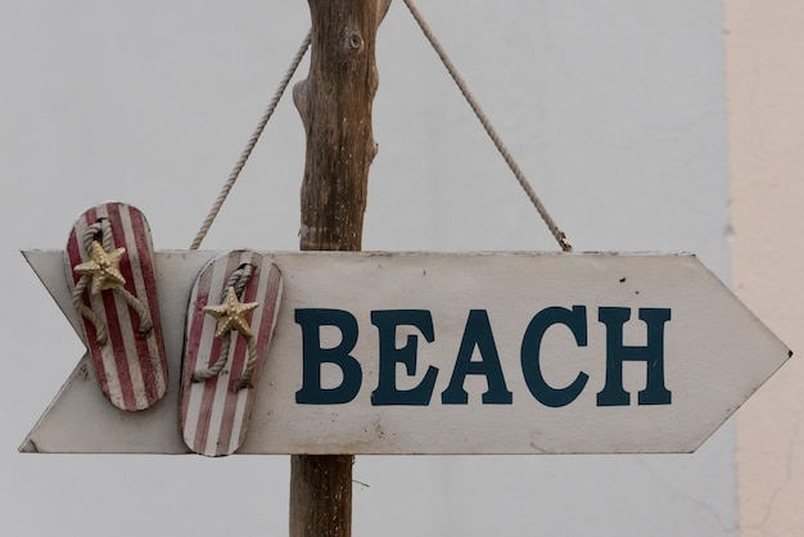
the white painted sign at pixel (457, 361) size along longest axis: 15.7 inches
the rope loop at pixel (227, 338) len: 2.7 inches
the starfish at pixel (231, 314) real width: 1.1 inches
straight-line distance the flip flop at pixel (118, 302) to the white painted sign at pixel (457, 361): 7.3 inches
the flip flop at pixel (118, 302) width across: 1.6 inches
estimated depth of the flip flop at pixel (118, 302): 35.0 inches
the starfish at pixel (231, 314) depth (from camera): 35.0 inches
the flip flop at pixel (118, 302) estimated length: 4.3 inches
